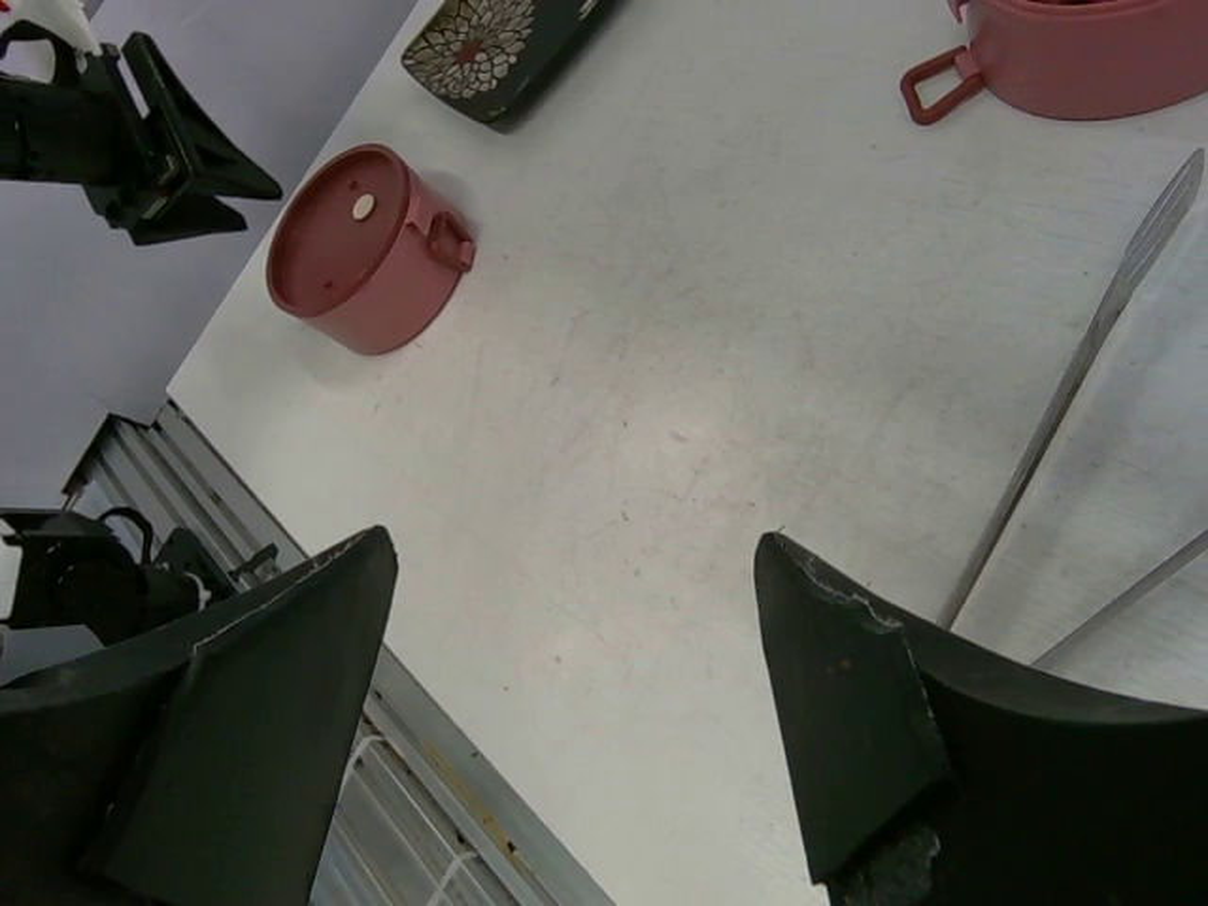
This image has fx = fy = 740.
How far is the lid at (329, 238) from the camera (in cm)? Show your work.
True span ≈ 14.4 cm
Edge pixels: (272, 296), (404, 164)
Span in pixels = √((404 − 272)² + (296 − 164)²) = 187 px
Distance from the camera = focal length × true span / span in pixels = 740 × 14.4 / 187 = 57.0 cm
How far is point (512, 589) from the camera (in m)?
0.442
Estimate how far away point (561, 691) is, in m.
0.401
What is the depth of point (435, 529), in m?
0.491
